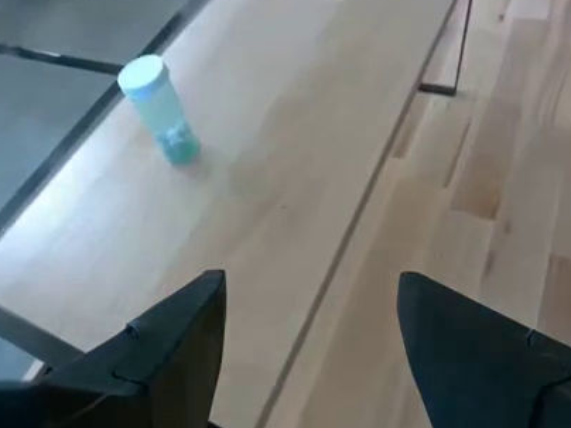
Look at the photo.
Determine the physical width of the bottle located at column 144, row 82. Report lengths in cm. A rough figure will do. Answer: 2
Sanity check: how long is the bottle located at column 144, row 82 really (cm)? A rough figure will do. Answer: 7
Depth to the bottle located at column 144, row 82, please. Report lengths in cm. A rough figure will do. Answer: 24
